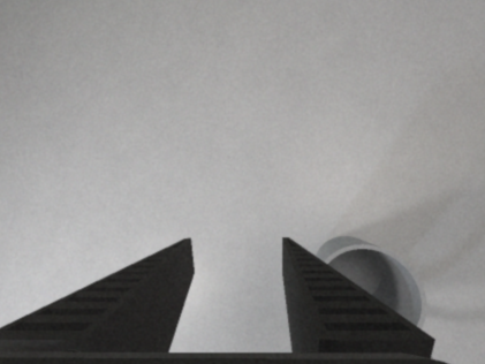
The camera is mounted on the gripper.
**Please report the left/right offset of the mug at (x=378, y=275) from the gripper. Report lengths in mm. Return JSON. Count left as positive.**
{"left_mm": -134}

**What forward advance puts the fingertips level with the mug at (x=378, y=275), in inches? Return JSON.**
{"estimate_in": 4.6}

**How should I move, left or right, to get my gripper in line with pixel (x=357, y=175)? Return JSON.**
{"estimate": "right"}

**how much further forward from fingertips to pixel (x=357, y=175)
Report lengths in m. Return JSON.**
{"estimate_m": 0.166}

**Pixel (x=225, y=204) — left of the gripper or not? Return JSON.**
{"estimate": true}

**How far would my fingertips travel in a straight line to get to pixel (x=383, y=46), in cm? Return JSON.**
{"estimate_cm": 30.8}

